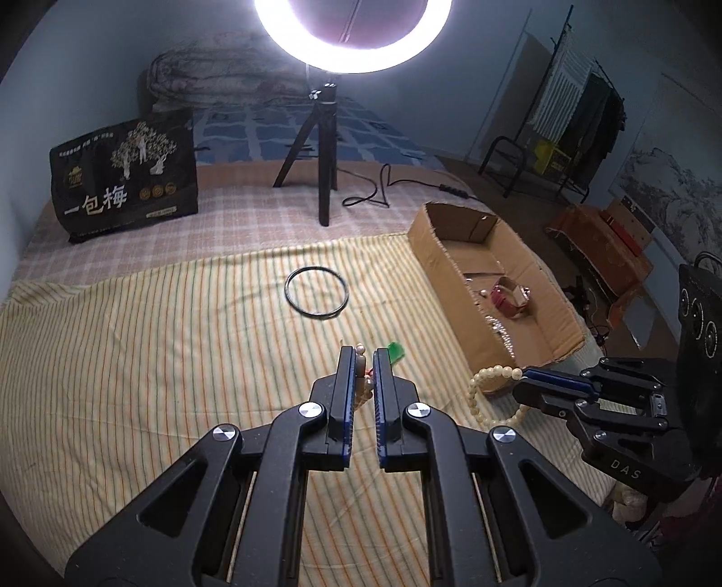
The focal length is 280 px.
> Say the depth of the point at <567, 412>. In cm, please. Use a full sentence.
The point at <567, 412> appears at a camera distance of 11.5 centimeters.
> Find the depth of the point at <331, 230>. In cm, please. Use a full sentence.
The point at <331, 230> appears at a camera distance of 38.8 centimeters.
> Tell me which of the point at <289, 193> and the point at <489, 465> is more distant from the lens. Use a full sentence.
In terms of distance to the camera, between the point at <289, 193> and the point at <489, 465> the larger belongs to the point at <289, 193>.
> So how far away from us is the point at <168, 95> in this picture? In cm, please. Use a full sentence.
The estimated depth of the point at <168, 95> from the camera is 63.5 centimeters.
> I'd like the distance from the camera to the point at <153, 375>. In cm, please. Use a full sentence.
The point at <153, 375> lies at roughly 18.6 centimeters from the camera.
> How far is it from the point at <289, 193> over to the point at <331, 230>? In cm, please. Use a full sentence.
The distance from the point at <289, 193> to the point at <331, 230> is 11.1 centimeters.
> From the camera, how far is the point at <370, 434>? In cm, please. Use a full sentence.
Seen from the camera, the point at <370, 434> lies at a depth of 21.1 centimeters.
